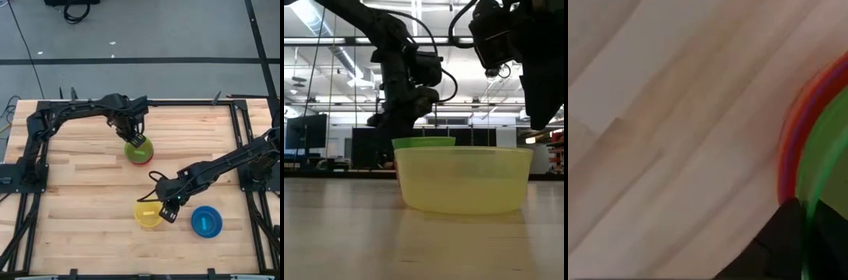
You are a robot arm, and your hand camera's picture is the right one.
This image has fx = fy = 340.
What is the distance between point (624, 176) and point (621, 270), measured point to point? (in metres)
0.053 metres.
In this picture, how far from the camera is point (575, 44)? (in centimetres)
15.9 centimetres.
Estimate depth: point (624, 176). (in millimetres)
173 millimetres.
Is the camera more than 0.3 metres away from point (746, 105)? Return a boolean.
False
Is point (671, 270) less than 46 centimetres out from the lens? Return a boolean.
True
